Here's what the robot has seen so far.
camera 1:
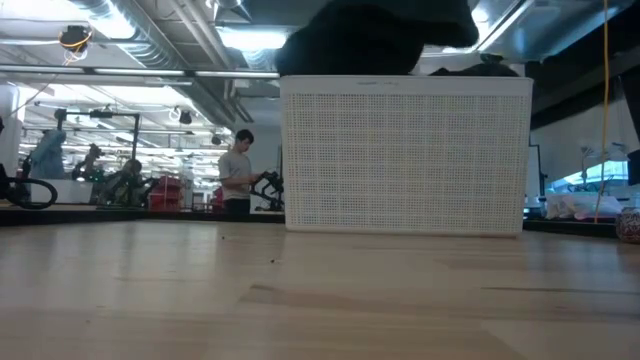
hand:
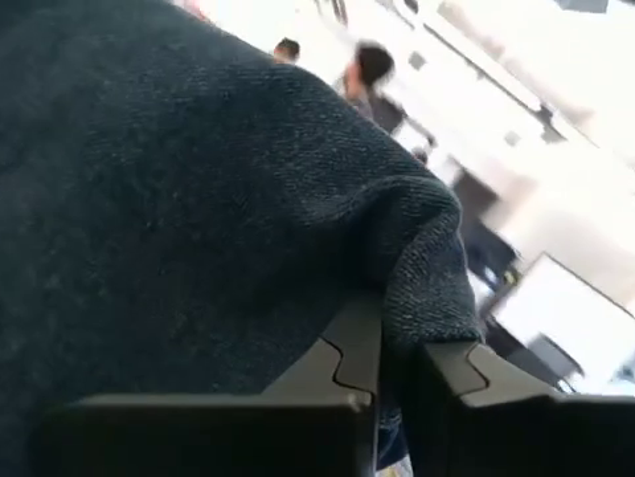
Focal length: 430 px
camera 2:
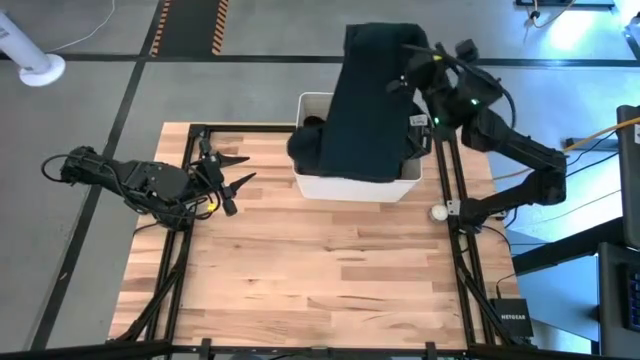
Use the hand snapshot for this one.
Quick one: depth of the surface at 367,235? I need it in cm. 11.8 centimeters
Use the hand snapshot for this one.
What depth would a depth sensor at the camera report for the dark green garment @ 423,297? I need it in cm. 9.3 centimeters
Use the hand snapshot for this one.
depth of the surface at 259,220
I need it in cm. 13.0 centimeters
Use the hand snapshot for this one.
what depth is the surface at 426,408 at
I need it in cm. 6.6 centimeters
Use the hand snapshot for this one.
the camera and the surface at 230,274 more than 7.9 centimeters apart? Yes
